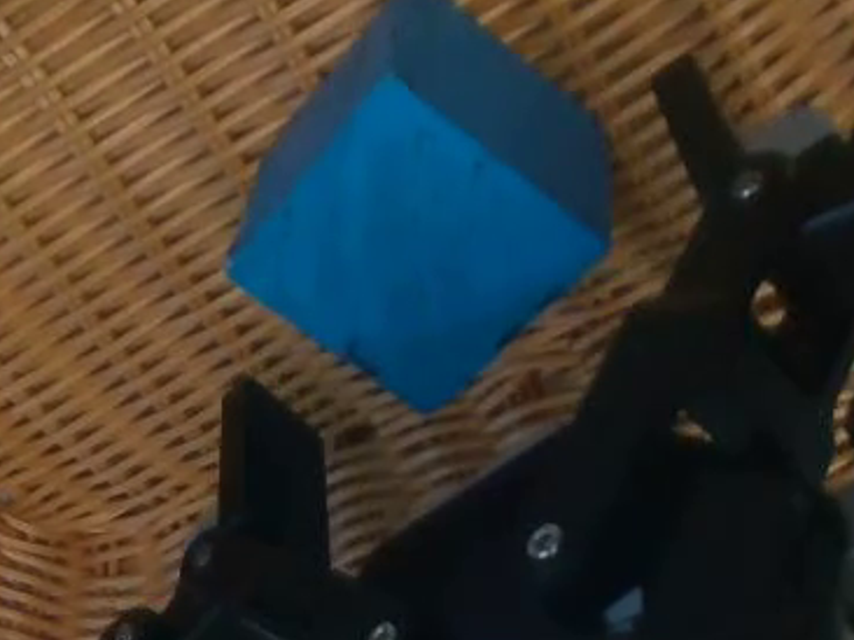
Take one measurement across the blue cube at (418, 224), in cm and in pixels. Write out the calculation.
Real size ≈ 6.8 cm
Edges: (320, 347), (539, 73)
Size in pixels = √((539 − 320)² + (347 − 73)²) = 351 px
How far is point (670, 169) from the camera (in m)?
0.287
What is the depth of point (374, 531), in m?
0.344
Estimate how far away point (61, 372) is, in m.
0.338
